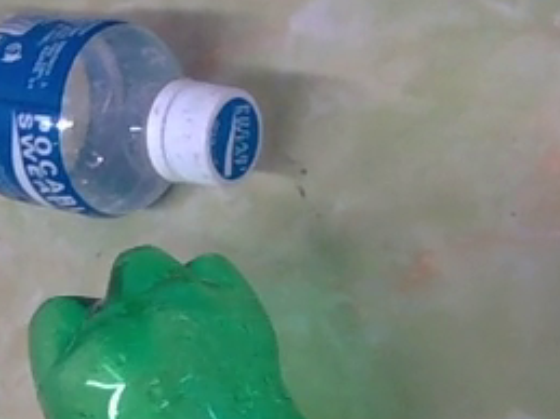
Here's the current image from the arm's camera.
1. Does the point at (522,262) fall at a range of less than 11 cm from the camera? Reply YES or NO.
NO
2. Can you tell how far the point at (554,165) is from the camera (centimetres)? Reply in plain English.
23.7 cm or so.
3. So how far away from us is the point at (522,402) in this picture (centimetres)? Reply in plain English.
It's about 21.3 cm away.
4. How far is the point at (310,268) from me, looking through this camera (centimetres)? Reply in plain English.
Maybe 25.8 cm.
